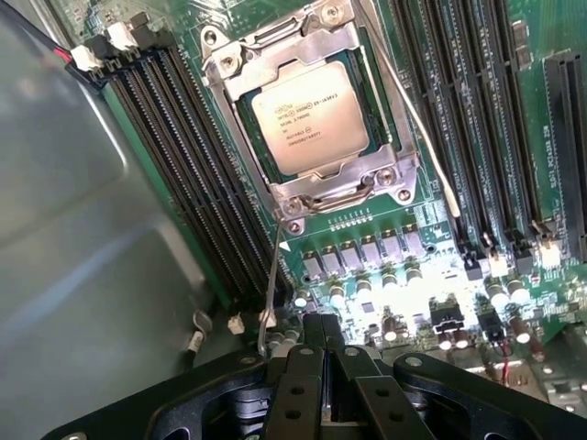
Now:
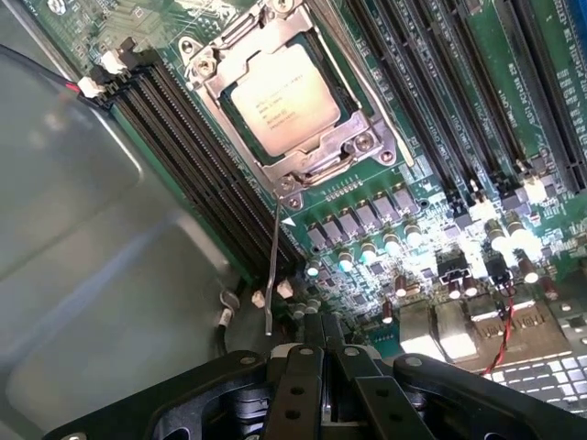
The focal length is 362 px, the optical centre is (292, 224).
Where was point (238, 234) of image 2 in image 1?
[225, 250]
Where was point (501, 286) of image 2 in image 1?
[495, 343]
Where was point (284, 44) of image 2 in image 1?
[324, 58]
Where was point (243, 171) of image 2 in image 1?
[244, 184]
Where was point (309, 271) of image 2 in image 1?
[297, 301]
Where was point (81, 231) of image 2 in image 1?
[48, 227]
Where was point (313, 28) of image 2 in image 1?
[359, 48]
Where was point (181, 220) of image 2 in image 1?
[161, 226]
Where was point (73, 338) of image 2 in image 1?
[21, 363]
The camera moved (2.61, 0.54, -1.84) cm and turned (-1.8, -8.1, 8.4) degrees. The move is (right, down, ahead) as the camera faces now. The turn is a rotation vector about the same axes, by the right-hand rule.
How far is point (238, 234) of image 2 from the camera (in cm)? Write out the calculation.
In image 1: (225, 250)
Lens distortion: small
Corrected for the turn = (225, 250) rotated by (1.8, 8.1, -8.4) degrees = (280, 244)
Disparity in x = 280 − 238 = 42 px
Pixels from centre = 280 − 292 = -12 px
Depth = (focal length × move right − pixels from centre × move ahead) ÷ disparity = (362 × 2.61 − (-12) × (-1.84)) ÷ 42 = (944.82 − 22.08) ÷ 42 = 922.74 ÷ 42 = 22.0 cm
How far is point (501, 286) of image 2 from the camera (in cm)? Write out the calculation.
In image 1: (495, 343)
Lens distortion: small
Corrected for the turn = (495, 343) rotated by (1.8, 8.1, -8.4) degrees = (583, 304)
Disparity in x = 583 − 501 = 82 px
Pixels from centre = 583 − 292 = 291 px
Depth = (focal length × move right − pixels from centre × move ahead) ÷ disparity = (362 × 2.61 − 291 × (-1.84)) ÷ 82 = (944.82 − (-535.44)) ÷ 82 = 1480.26 ÷ 82 = 18.1 cm
